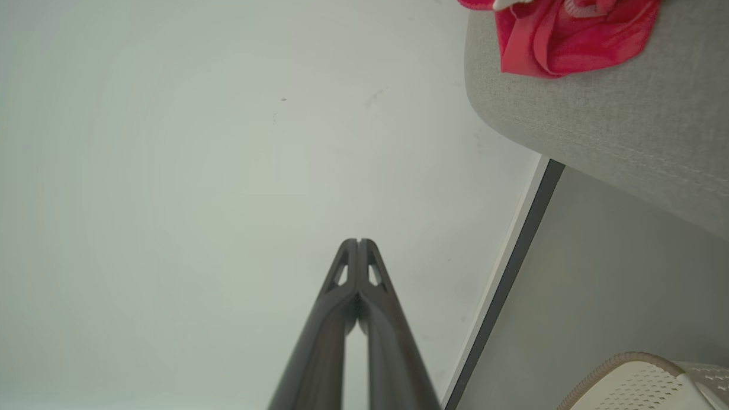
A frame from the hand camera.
Input: How far into the scene is the seat at <635, 129>, counting from the camera?
Output: 0.169 meters
Input: Taking depth into account, what's the distance between the seat at <635, 129> and the clothing at <564, 34>?
Output: 0.070 meters
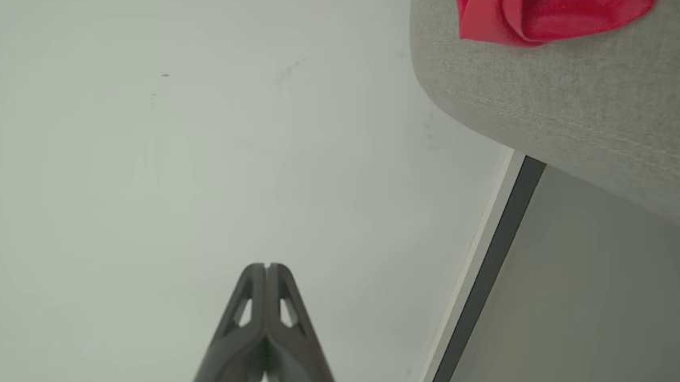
Input: How far into the scene is the seat at <641, 106>, counting from the camera?
Output: 0.194 meters
Input: Taking depth into account, what's the distance between the seat at <641, 106> and the spot at <65, 342>?
Output: 0.822 meters
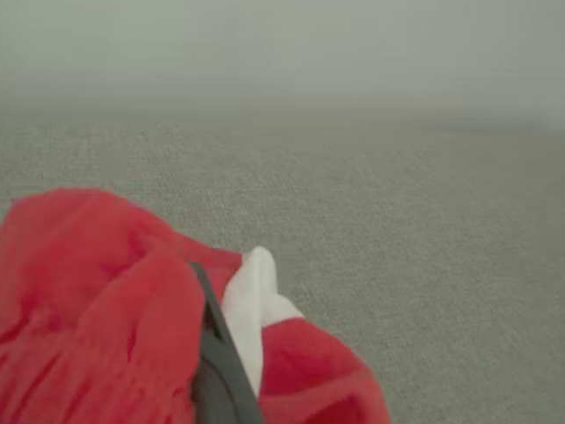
Input: How far into the scene is the seat at <497, 248>, counting from the camera?
Output: 0.300 meters
Input: Taking depth into account, what's the distance between the spot at <317, 168> and the seat at <497, 248>?
Output: 0.127 meters
